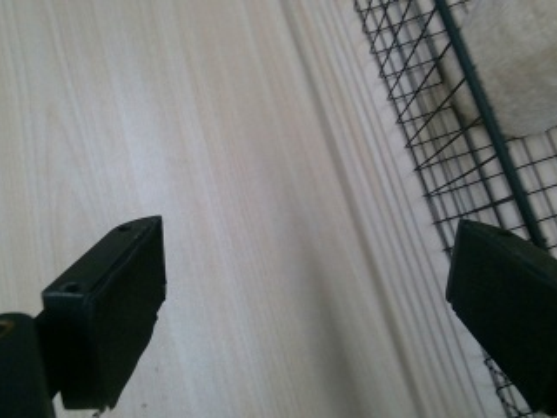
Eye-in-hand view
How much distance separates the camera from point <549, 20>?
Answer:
123 millimeters
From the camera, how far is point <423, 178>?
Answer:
188 millimeters
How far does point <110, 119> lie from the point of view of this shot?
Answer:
202 millimeters
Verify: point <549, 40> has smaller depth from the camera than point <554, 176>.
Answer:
yes
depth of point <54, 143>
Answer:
201 millimeters
